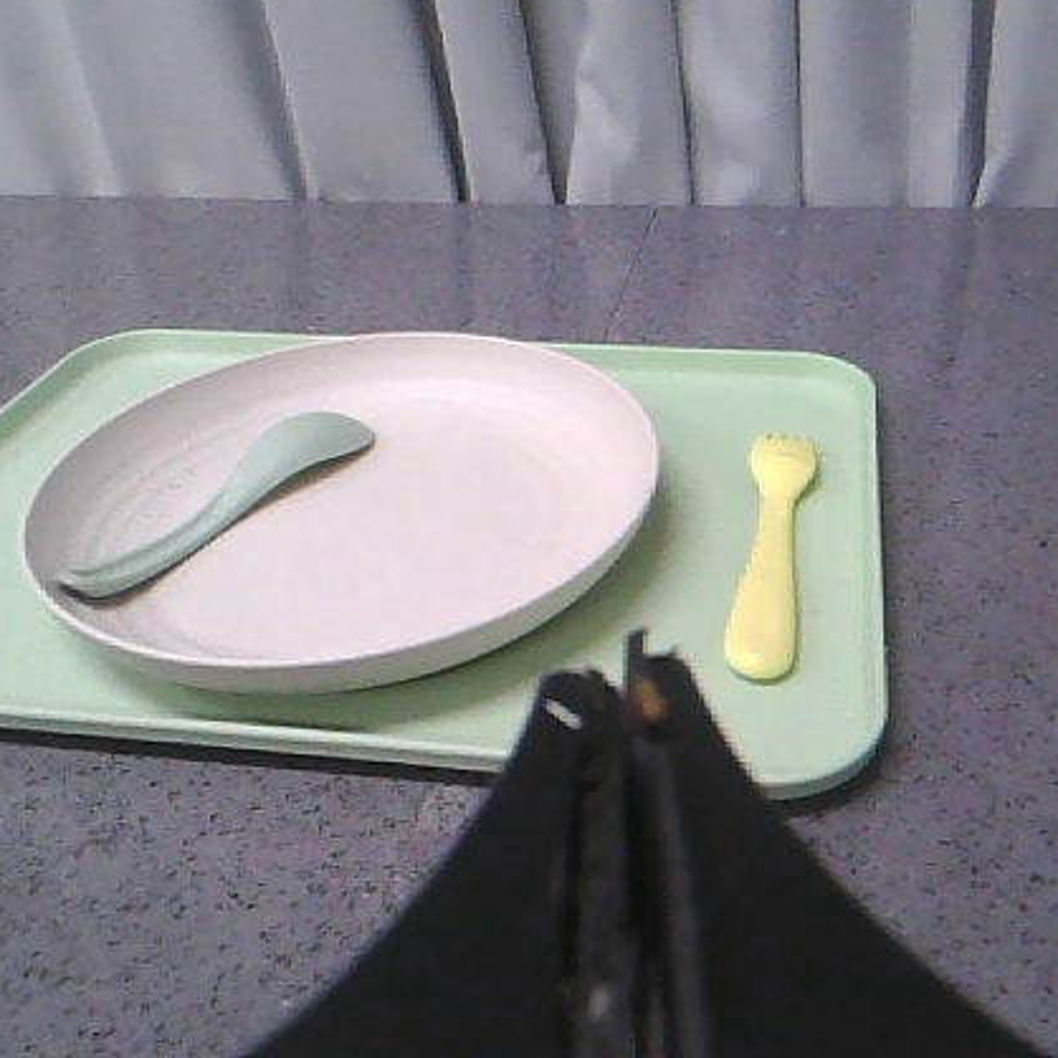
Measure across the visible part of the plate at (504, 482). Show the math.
True size ≈ 21.6 cm
Edges: (27, 566), (656, 462)
Size in the image = √((656 − 27)² + (566 − 462)²) = 638 px
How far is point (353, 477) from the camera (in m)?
0.50
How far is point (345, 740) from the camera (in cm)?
35.6
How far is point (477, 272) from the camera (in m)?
0.71
